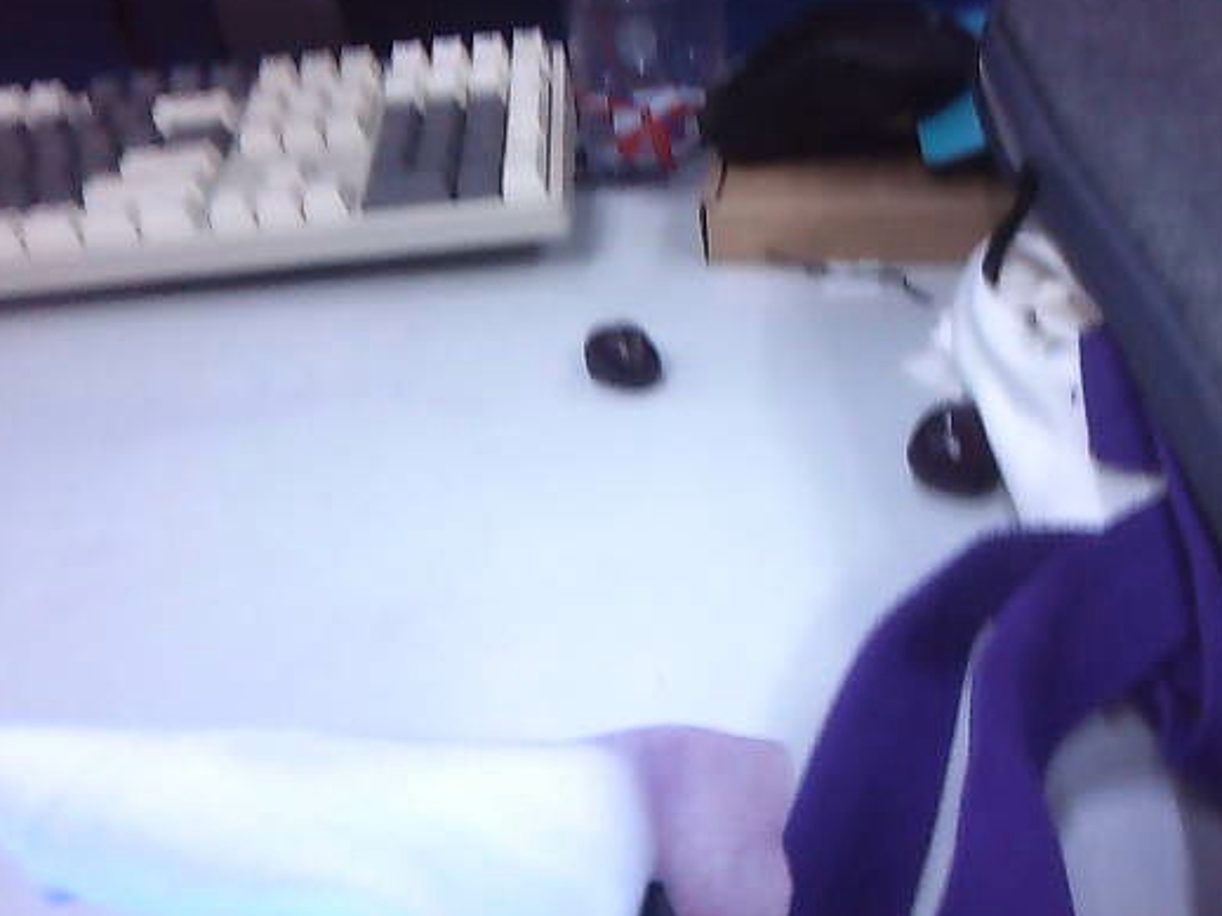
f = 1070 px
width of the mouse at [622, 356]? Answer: 2.8 centimetres
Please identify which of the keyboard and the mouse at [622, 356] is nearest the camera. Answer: The mouse
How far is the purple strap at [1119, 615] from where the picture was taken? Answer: 24.3 centimetres
